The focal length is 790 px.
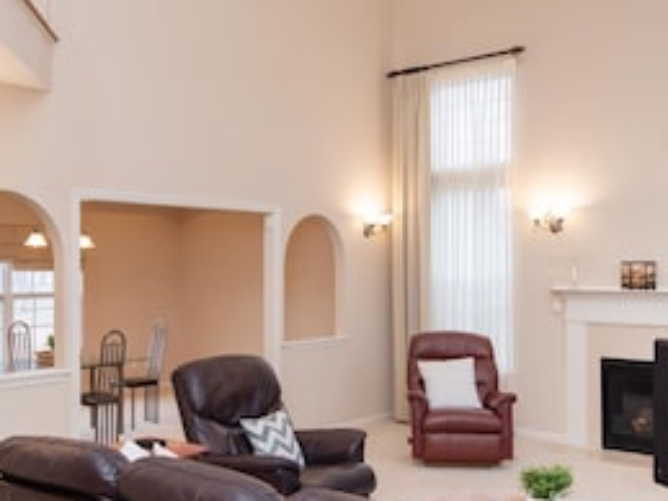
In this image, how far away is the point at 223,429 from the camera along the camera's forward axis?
179 inches

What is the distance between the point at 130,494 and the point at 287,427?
251 centimetres

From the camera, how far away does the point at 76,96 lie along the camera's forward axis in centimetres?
525

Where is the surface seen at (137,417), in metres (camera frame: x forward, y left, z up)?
(8.30, 2.10, -1.78)

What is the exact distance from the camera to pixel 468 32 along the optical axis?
7661mm

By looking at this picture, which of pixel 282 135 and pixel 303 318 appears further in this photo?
pixel 303 318

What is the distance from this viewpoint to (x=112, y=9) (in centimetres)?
555

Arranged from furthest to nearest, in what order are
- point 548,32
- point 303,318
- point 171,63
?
point 303,318 → point 548,32 → point 171,63

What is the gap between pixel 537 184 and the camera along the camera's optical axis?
7197 mm

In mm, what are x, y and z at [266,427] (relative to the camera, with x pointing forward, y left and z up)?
(4577, 397, -1034)

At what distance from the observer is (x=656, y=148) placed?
258 inches

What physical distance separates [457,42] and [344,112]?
4.25 ft

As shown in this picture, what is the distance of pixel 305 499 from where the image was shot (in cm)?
190

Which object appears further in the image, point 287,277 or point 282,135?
point 287,277

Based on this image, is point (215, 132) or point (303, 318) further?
point (303, 318)

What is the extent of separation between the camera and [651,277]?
6.49 metres

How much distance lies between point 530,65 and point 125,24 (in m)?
3.64

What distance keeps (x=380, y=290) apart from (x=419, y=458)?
216 centimetres

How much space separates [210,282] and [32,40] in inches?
217

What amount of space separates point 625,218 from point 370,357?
2737 mm

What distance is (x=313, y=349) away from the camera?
7.25 meters

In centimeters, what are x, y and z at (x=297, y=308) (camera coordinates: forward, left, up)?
(896, 42, -67)

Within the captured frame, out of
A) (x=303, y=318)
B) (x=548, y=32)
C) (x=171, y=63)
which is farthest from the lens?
(x=303, y=318)
